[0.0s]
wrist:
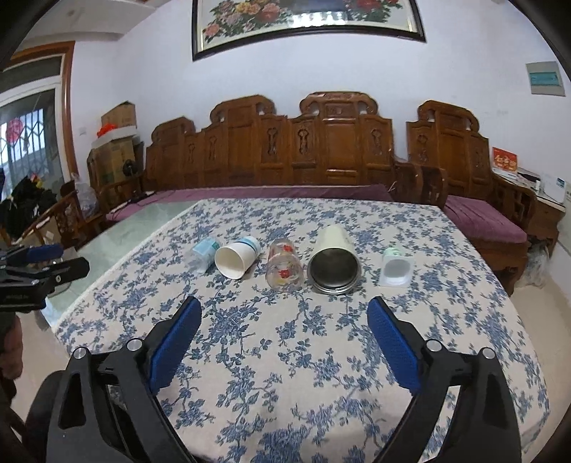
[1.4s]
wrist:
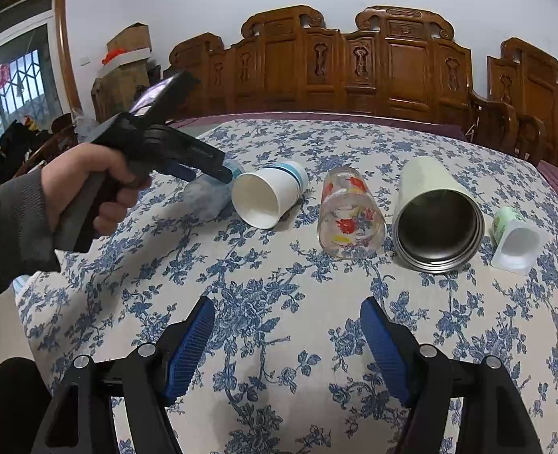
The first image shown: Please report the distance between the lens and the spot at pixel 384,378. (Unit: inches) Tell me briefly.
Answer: Looks like 8.5 in.
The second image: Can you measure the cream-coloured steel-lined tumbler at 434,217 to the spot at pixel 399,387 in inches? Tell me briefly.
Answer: Roughly 8.0 in.
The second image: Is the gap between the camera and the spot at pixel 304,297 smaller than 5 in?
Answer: No.
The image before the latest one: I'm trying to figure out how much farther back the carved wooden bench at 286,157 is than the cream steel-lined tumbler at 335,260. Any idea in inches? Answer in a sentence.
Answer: The carved wooden bench at 286,157 sits 40.7 in further back.
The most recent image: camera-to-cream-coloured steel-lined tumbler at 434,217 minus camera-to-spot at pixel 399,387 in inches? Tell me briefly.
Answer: Looks like 6.0 in.
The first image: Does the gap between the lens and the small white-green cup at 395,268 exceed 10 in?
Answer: Yes.
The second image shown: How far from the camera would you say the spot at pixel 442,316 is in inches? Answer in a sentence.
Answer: The depth is 6.7 in.
